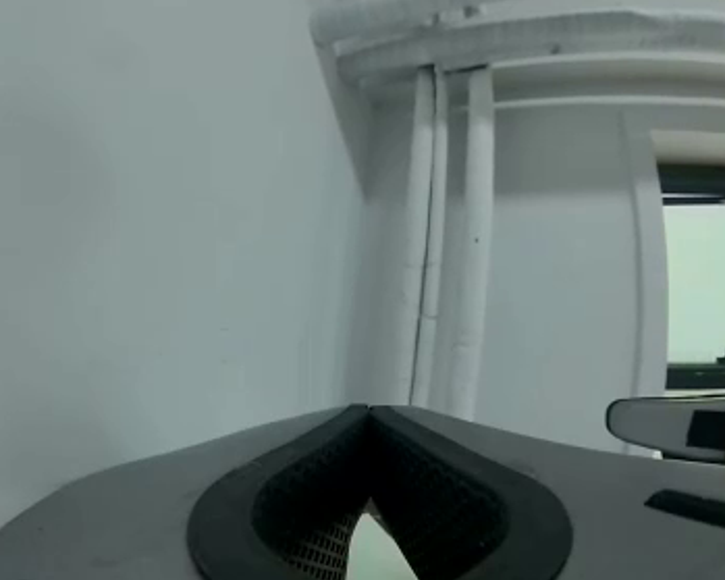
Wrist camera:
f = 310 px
Camera distance of the spot at pixel column 179, row 111, in centimeters?
Answer:
About 50.9 centimeters
how far is the spot at pixel column 549, row 252 from the spot at pixel column 152, row 262 in real life
Use centimeters.
Answer:
About 111.1 centimeters
how far away is the spot at pixel column 100, row 61 from the spot at pixel column 345, row 67
Use centimeters.
Answer:
About 86.0 centimeters
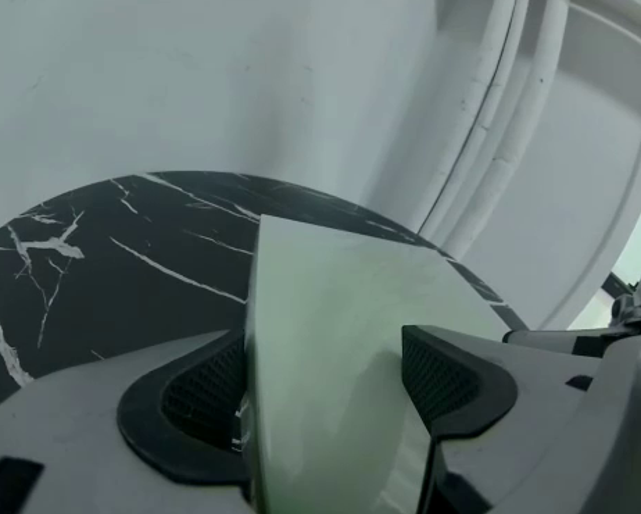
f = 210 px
Camera distance of the spot at pixel column 428, row 71, in centimeters?
Answer:
About 64.2 centimeters
how far is the spot at pixel column 428, row 71 from the spot at pixel column 303, row 196 in real life
Use centimeters.
Answer:
About 86.0 centimeters
how far away is the spot at pixel column 150, row 189 from the spot at pixel column 344, row 197
Use centimeters.
Answer:
About 68.5 centimeters
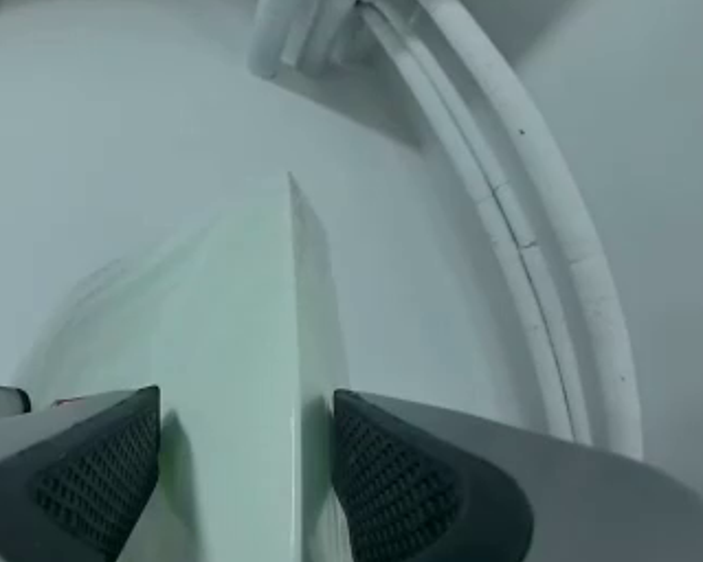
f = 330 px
Camera distance of the spot at pixel column 414, row 310, in centimeters?
Answer:
About 104.8 centimeters
how far is the spot at pixel column 82, row 418 from the spot at pixel column 414, row 310 in real life
Use centimeters.
Answer:
About 102.0 centimeters
how far away is the spot at pixel column 537, row 295 from the spot at pixel column 447, row 156
Use centimeters.
Answer:
About 57.0 centimeters
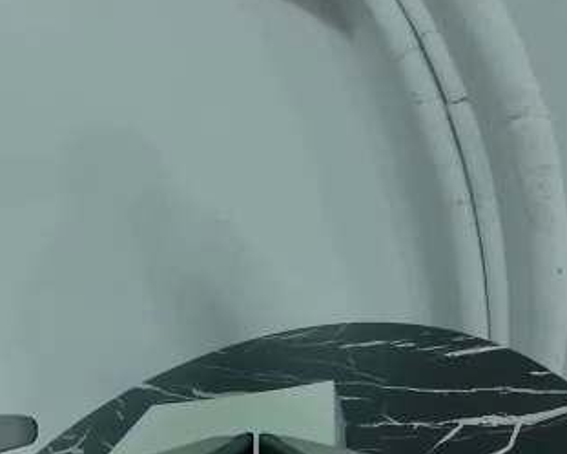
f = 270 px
Camera distance of the sheet at column 221, row 423, in centimeters?
Answer:
About 19.9 centimeters
how far is the sheet at column 221, row 423 from the spot at pixel column 305, row 411 in real life
Use centimeters.
Answer:
About 7.9 centimeters
how far away is the spot at pixel column 146, row 334 from the spot at pixel column 340, row 185
Use centimeters.
Answer:
About 63.7 centimeters
